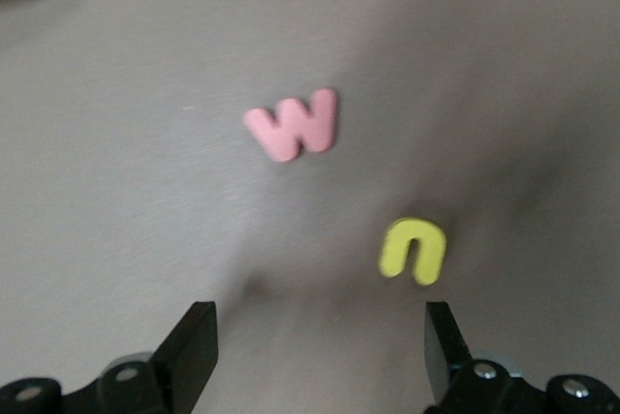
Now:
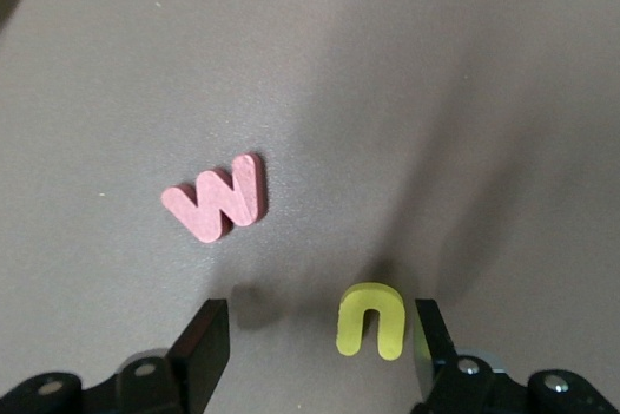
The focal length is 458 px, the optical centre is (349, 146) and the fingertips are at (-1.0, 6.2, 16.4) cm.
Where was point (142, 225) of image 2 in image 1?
[220, 140]
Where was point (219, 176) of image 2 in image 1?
[299, 105]
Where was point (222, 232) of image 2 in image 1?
[294, 155]
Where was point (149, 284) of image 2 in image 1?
[217, 194]
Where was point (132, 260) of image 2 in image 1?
[206, 170]
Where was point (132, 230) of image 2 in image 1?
[210, 143]
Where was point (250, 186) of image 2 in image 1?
[325, 118]
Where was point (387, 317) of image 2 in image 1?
[428, 247]
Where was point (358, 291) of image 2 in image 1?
[406, 222]
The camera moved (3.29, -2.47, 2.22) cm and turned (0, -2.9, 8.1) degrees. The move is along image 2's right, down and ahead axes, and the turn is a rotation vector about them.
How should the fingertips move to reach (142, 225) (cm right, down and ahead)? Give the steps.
Same point in image 1: (220, 140)
Lens distortion: small
Without the rotation = (220, 140) rotated by (0, 2.9, -8.1) degrees = (245, 156)
Shift in x = 245 - 142 = 103 px
Pixels from centre = 245 - 349 = -104 px
Depth = (focal length · move right - pixels from centre · move ahead) / shift = (458 · 3.29 - (-104) · 2.22) / 103 = (1506.82 - (-230.88)) / 103 = 1737.7 / 103 = 16.9 cm
Right of the camera = (x - centre x) · depth / focal length = (142 - 349) · 16.9 / 458 = -7.6 cm
Down from the camera = (y - centre y) · depth / focal length = (225 - 146) · 16.9 / 458 = 2.9 cm
From the fingertips = (right, down, depth) - fingertips = (-7.6, 2.9, 16.9) - (-1.0, 6.2, 16.4) = (-6.6, -3.3, 0.5) cm
Is that point where the fingertips would close? no
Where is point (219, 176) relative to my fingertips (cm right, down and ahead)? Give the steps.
Same point in image 1: (299, 105)
Lens distortion: small
Without the rotation = (299, 105) rotated by (0, 2.9, -8.1) degrees = (317, 111)
Shift in x = 317 - 219 = 98 px
Pixels from centre = 317 - 349 = -32 px
Depth = (focal length · move right - pixels from centre · move ahead) / shift = (458 · 3.29 - (-32) · 2.22) / 98 = (1506.82 - (-71.04)) / 98 = 1577.86 / 98 = 16.1 cm
Right of the camera = (x - centre x) · depth / focal length = (219 - 349) · 16.1 / 458 = -4.6 cm
Down from the camera = (y - centre y) · depth / focal length = (176 - 146) · 16.1 / 458 = 1.1 cm
From the fingertips = (right, down, depth) - fingertips = (-4.6, 1.1, 16.1) - (-1.0, 6.2, 16.4) = (-3.6, -5.1, -0.3) cm
Is that point where the fingertips would close? no
